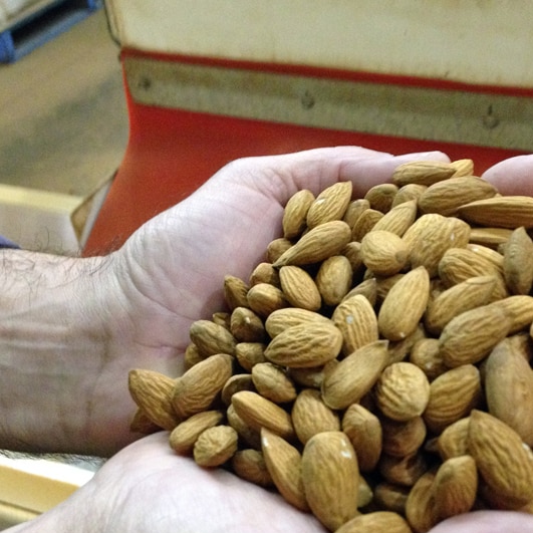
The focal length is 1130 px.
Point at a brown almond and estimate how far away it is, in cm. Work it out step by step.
Pixel: (513, 391)
Edge pixels: (497, 344), (532, 446)
Span in pixels = √((532 − 497)² + (446 − 344)²) = 108 px
Physical span ≈ 2.4 cm
Distance from the camera = focal length × physical span ÷ span in pixels = 1130 × 2.4 ÷ 108 = 25.1 cm
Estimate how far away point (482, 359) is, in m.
0.266
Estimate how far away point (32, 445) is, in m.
0.353
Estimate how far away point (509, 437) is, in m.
0.245
